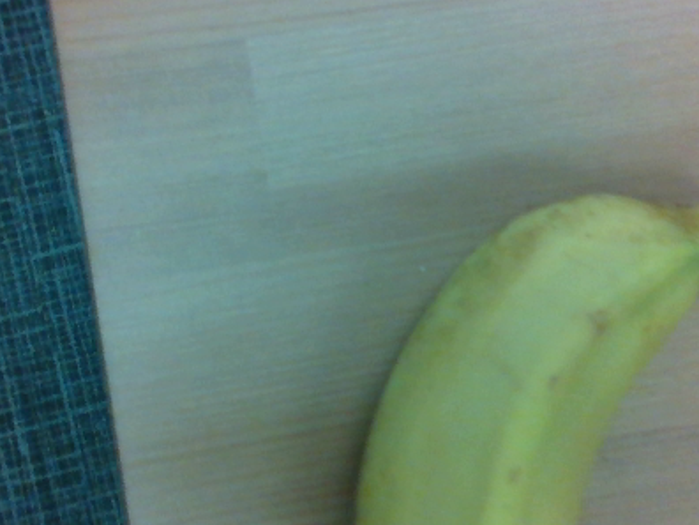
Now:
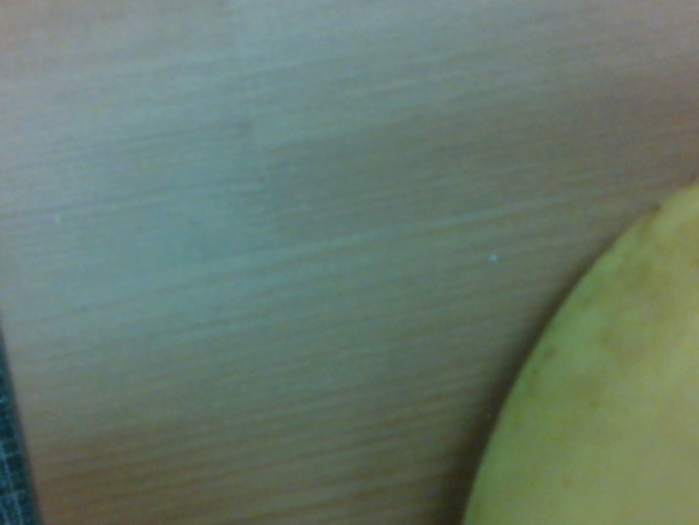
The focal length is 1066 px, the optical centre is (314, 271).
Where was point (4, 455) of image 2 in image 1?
[34, 477]
